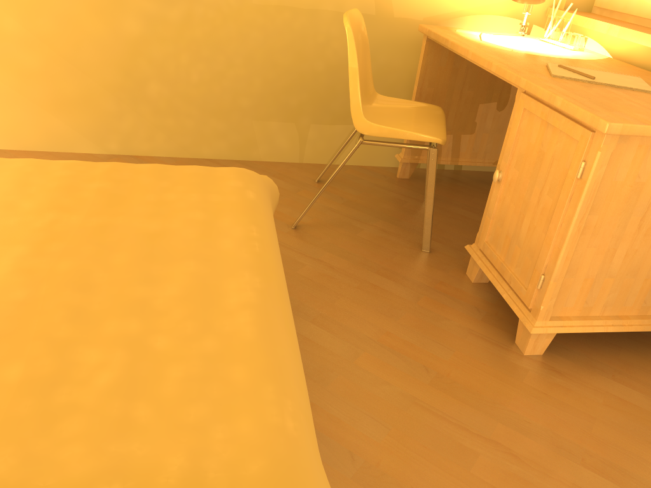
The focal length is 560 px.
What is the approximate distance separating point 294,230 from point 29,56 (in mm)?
1361

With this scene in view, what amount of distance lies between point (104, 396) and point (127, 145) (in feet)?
6.78

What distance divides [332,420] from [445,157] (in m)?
1.74

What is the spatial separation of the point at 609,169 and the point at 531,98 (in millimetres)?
341

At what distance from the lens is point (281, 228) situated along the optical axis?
2.20 m

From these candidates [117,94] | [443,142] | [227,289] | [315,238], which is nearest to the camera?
[227,289]

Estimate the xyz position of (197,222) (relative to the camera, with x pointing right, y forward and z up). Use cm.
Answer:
(-29, 127, 5)

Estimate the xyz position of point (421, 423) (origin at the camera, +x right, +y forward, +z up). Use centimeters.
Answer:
(24, 139, -44)

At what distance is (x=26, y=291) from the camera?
98cm

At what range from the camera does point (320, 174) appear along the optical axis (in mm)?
2621

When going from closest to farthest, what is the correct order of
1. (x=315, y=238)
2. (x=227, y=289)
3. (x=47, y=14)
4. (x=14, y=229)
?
(x=227, y=289) → (x=14, y=229) → (x=315, y=238) → (x=47, y=14)

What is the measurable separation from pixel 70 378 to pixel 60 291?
23 centimetres

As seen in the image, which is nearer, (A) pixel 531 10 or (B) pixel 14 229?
(B) pixel 14 229

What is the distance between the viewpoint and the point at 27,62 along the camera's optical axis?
2.39 m

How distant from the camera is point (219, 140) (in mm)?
2707

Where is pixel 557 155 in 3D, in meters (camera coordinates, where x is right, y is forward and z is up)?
(0.63, 1.53, 0.24)

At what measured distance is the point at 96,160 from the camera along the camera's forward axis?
2.57 metres

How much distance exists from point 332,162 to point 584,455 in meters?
1.62

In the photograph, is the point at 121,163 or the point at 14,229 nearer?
the point at 14,229

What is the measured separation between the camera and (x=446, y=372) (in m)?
1.57

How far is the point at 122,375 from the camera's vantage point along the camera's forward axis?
32.7 inches

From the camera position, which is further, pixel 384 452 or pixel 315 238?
pixel 315 238

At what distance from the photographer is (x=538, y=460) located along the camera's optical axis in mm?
1333
